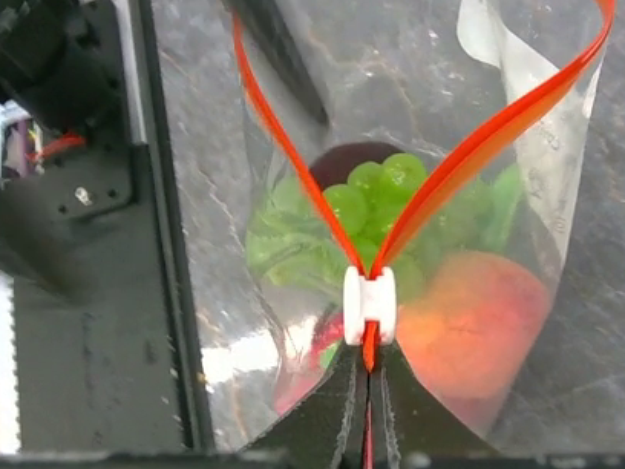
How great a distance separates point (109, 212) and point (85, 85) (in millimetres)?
92

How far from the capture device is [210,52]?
1.622 feet

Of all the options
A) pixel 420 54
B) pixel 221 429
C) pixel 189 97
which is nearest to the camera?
pixel 221 429

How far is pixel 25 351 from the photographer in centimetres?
44.0

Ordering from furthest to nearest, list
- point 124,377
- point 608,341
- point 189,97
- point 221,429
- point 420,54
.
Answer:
1. point 189,97
2. point 420,54
3. point 124,377
4. point 221,429
5. point 608,341

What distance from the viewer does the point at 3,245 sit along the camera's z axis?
4.43 inches

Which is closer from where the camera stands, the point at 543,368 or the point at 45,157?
the point at 543,368

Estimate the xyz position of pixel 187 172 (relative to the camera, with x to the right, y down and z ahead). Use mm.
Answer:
(-91, -46, 461)

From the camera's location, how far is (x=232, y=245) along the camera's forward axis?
0.430 meters

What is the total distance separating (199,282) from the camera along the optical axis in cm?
42.6

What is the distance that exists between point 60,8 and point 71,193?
13.2 cm

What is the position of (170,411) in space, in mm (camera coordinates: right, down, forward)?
(-92, 117, 399)

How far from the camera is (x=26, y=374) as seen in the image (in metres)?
0.434

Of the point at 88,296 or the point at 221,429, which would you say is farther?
the point at 88,296

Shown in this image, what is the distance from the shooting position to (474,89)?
1.398 feet

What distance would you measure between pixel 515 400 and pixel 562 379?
0.031m

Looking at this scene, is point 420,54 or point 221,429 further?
point 420,54

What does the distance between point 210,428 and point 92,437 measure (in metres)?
0.081

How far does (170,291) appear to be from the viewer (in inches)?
16.98

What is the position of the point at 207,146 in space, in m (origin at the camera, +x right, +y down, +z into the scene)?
(-0.077, -0.066, 0.464)

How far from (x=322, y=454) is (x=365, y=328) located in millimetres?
45

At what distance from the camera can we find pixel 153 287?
0.434 meters

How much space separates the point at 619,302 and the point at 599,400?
6.2cm
